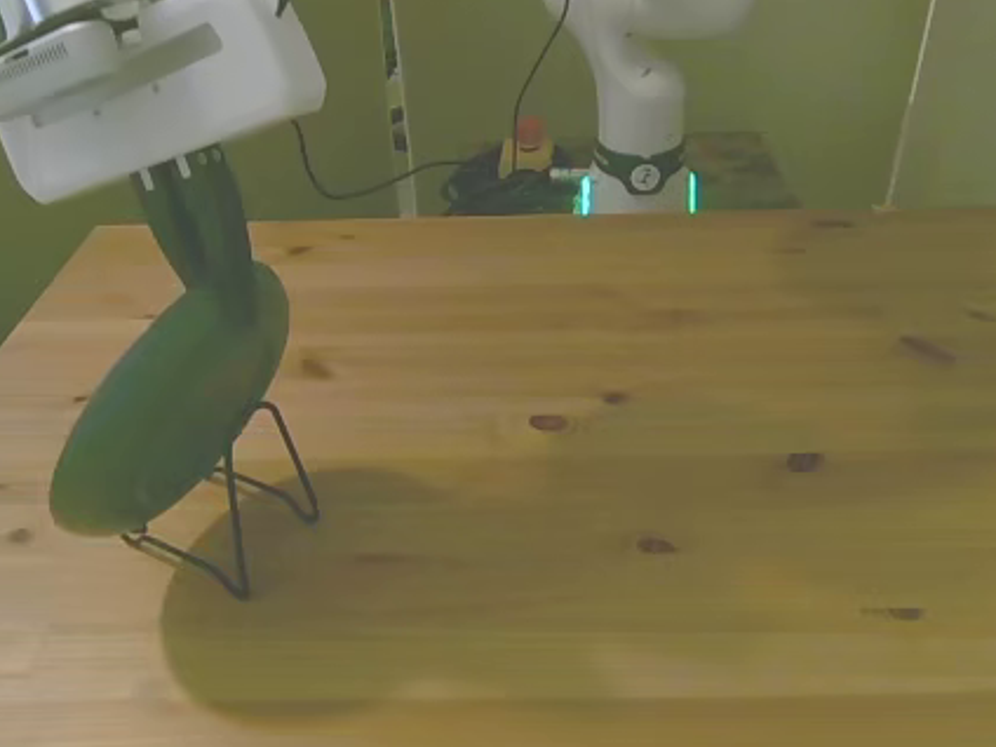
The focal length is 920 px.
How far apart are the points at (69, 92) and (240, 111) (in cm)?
11.3
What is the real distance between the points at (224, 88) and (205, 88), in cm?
1.1
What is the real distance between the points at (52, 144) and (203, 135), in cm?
10.3
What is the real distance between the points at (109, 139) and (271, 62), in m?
0.116
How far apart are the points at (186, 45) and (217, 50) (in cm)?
2.0
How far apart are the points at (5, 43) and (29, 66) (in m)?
0.015
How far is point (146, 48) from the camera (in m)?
0.462
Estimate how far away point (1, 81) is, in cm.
49.6
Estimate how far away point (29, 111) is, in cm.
50.6
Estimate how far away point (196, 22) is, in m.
0.445
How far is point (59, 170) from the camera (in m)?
0.507
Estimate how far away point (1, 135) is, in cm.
51.1
